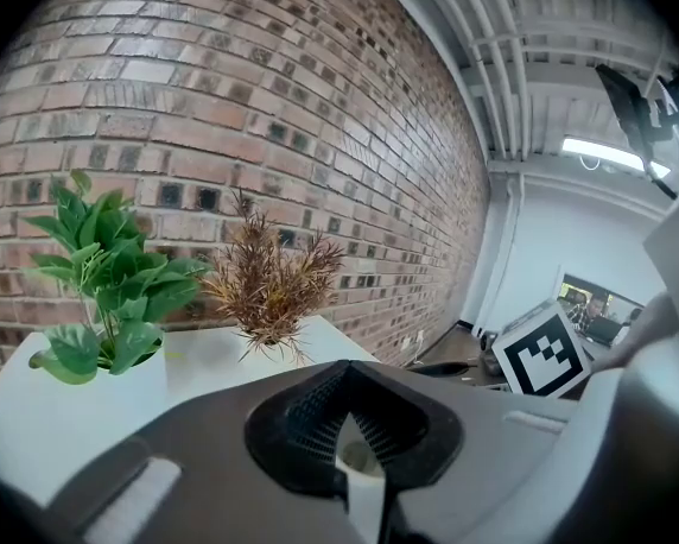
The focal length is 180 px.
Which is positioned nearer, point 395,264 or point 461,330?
point 395,264

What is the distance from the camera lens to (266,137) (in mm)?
329

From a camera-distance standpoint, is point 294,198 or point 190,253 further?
point 294,198

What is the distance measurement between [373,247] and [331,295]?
23.8 centimetres

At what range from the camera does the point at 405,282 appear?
2.974ft

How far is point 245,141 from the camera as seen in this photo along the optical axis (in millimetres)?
306

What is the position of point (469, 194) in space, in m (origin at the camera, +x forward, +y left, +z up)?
(1.361, -1.188, 0.725)

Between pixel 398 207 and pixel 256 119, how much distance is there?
578 millimetres

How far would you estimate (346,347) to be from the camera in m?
0.426

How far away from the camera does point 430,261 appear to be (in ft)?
3.501

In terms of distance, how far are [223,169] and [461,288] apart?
2.507 m

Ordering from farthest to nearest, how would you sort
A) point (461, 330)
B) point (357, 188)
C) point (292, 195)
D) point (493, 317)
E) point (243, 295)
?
point (461, 330), point (493, 317), point (357, 188), point (292, 195), point (243, 295)

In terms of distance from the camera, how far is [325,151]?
430mm

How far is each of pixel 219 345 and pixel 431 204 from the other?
42.39 inches

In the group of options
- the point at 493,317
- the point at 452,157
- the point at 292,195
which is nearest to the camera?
the point at 292,195

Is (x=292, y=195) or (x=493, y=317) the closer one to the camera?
(x=292, y=195)

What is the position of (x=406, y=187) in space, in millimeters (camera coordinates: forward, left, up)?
(699, -284, 364)

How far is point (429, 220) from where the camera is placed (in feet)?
2.995

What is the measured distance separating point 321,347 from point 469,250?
7.052 feet

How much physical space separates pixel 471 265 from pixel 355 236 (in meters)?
2.398

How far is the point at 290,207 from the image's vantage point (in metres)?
0.418

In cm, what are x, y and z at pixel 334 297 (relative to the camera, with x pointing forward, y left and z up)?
(59.8, 1.8, -8.6)

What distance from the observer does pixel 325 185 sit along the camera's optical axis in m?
0.462
